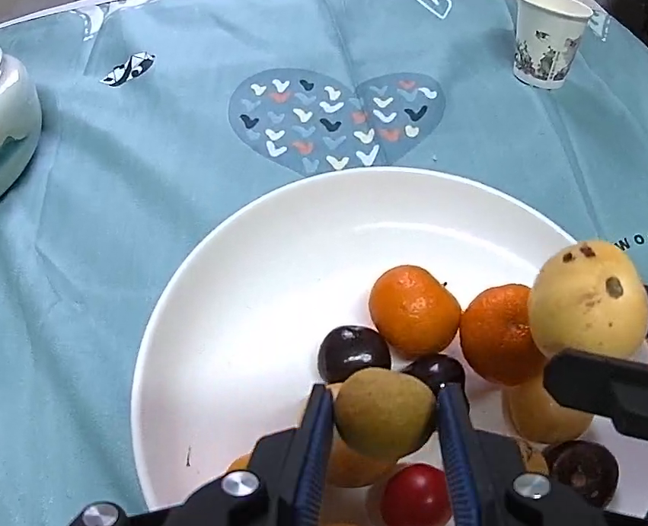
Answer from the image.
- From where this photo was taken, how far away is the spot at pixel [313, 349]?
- 8.9 inches
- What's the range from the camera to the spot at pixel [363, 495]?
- 7.4 inches
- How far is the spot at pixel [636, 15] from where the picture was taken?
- 36.6 inches
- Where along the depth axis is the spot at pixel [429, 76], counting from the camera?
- 14.4 inches
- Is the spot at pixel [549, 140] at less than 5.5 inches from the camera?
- Nope
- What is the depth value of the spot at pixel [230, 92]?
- 13.3 inches
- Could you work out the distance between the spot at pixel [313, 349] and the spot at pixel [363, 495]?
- 2.9 inches
